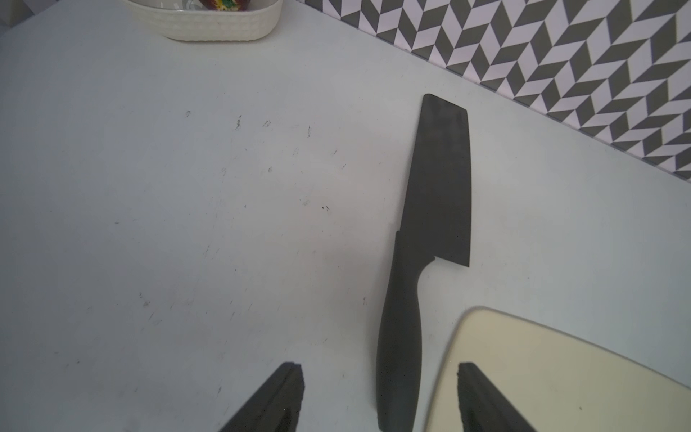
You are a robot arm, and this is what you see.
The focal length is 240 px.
distance to the point at x=530, y=120 minus distance to the cream cutting board located at x=561, y=373 (cm): 14.6
viewer distance to the black knife located at x=438, y=187 (cm): 24.5
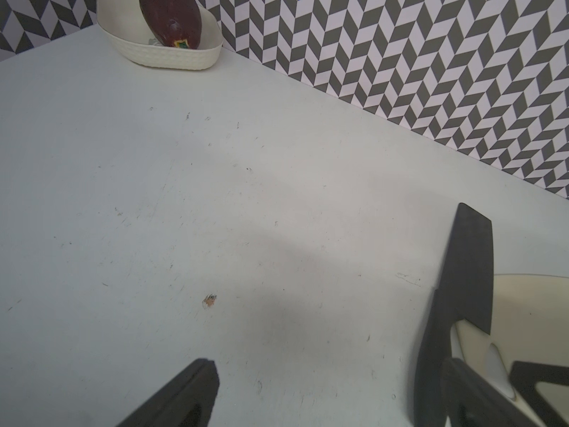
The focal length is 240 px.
viewer distance to the knife located at x=467, y=277 (cm): 27.8
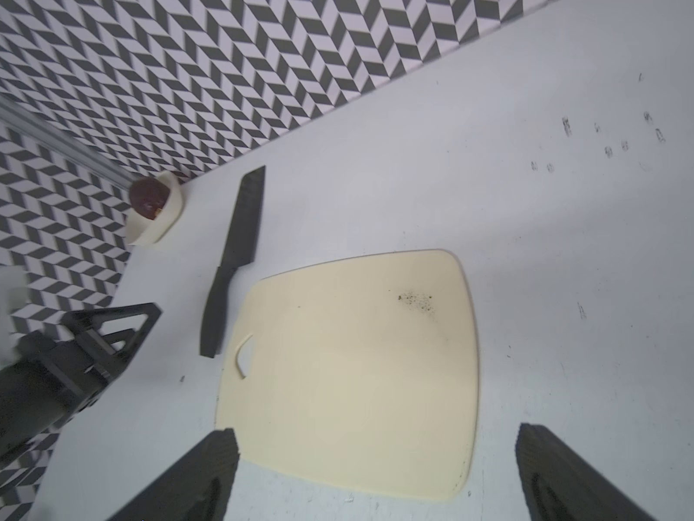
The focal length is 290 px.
viewer distance to the point at x=75, y=118 (cm): 53.7
